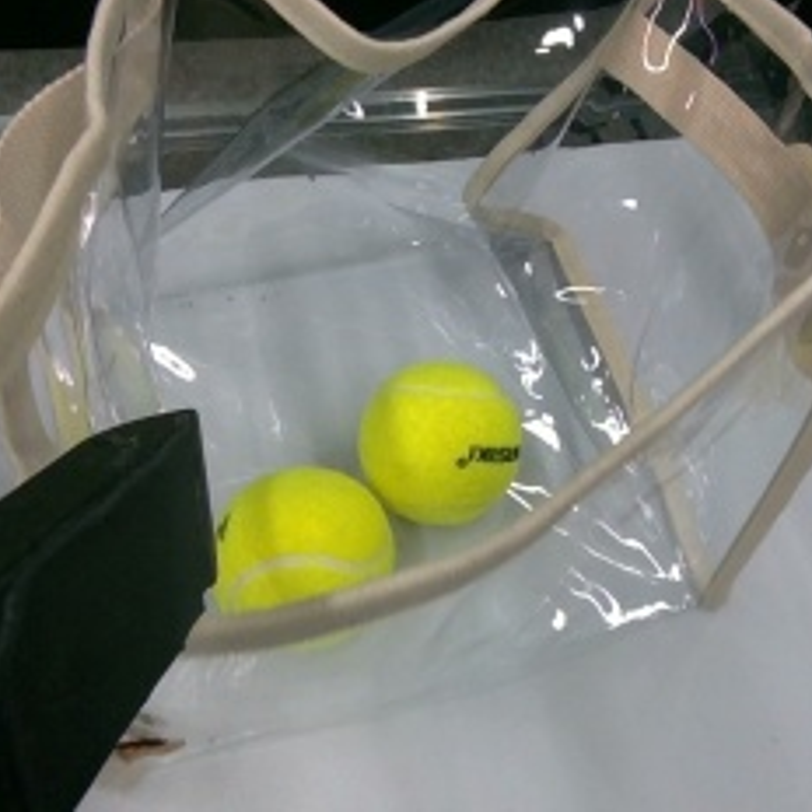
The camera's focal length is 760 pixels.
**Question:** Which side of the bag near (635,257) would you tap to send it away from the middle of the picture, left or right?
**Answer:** left

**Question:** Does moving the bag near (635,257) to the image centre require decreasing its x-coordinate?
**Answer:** yes

